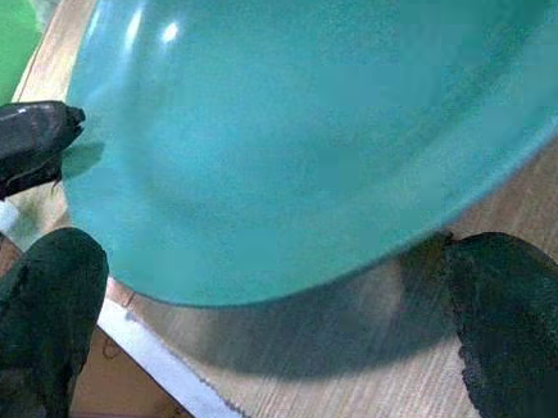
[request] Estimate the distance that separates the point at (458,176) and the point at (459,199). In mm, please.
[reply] 6
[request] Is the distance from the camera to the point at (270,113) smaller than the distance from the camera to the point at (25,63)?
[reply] Yes
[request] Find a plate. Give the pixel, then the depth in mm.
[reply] (340,68), 156 mm
